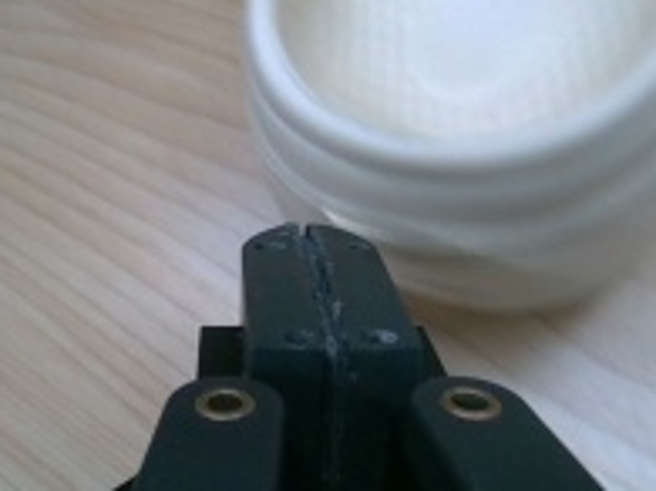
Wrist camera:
> Farther one, the surface at 395,381 or the surface at 179,220?
the surface at 179,220
> Is the surface at 428,257 less than 0.06 metres away from where the picture was taken?
nope
> Pick the nearer of the surface at 650,455 and the surface at 341,411.
the surface at 341,411
> What is the direct line distance between the surface at 428,257 and the surface at 122,126 in m? A rough figure will do.
0.10 metres
> Let me know the depth of the surface at 122,126. [m] A rough figure will do.
0.20 metres
> Can you measure the surface at 650,455 to the surface at 341,411 in m? A rough figure will do.
0.09 metres
